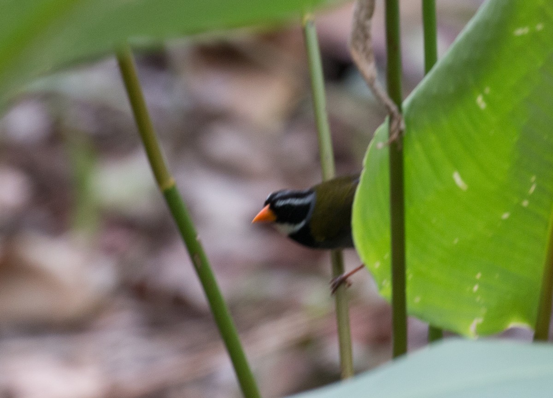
As the crow flies, the spot at (59, 275) to the bird at (315, 215) is 24 cm.
A straight line from the spot at (199, 20) to the spot at (87, 18) would be 3 cm long.
From the viewpoint of this photo, the bird is 53 cm away.
The range from the camera to the spot at (372, 200) is 33 cm.
The distance between the lens and the spot at (87, 18) is 24 cm.
